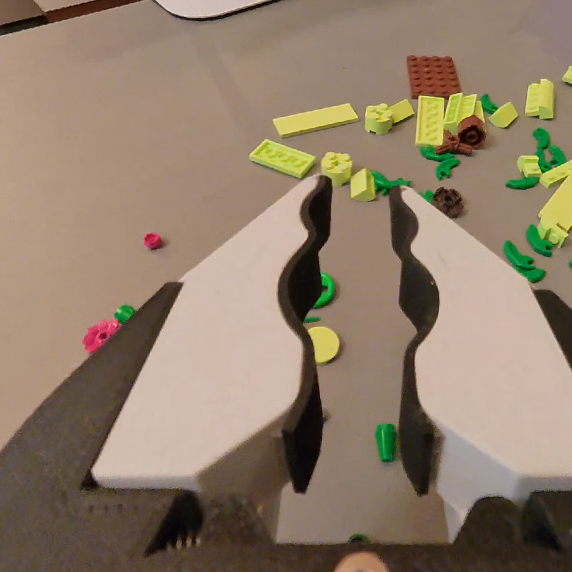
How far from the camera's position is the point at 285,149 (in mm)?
276

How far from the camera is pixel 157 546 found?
63 millimetres

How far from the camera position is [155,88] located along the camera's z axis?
32.8 cm

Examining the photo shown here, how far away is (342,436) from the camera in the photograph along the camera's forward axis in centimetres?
18.5

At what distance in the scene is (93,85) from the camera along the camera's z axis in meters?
0.333

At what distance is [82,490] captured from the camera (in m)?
0.070

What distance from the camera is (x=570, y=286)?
0.690 ft

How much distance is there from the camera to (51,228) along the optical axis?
26.0 cm

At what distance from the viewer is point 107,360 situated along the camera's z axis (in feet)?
0.285
